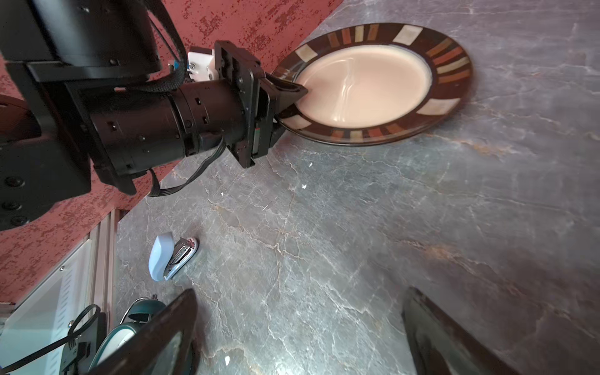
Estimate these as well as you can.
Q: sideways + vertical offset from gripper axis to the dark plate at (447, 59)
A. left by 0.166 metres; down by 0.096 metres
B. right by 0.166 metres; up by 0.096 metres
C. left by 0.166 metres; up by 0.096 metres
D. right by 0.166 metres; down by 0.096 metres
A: B
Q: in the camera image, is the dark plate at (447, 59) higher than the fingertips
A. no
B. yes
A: B
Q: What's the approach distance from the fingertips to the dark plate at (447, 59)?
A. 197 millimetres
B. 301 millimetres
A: A
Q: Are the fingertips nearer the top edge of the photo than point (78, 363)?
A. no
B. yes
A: B
